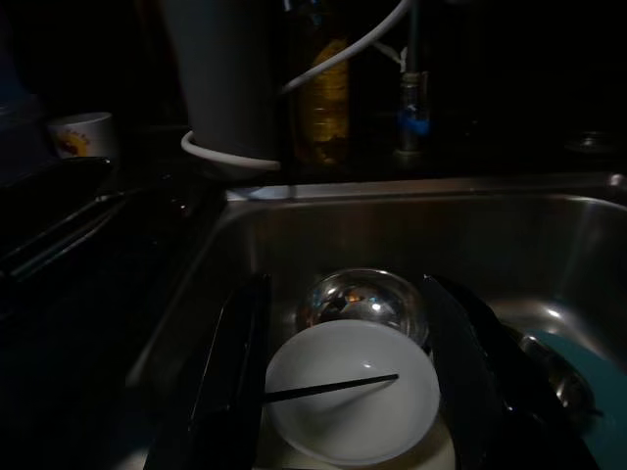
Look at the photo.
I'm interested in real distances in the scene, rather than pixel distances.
The distance from pixel (80, 148) to pixel (548, 219) is 61.7 centimetres.
From the viewpoint of this photo, pixel (548, 219) is 48.7 centimetres away.
In camera coordinates, pixel (492, 296) has a depth of 54.3 centimetres.
Given pixel (265, 131) and pixel (195, 422), the farther one from the lens is pixel (265, 131).
The distance between the lens and pixel (203, 375) is 6.9 centimetres.
Pixel (191, 147) is at a depth of 49.4 centimetres.
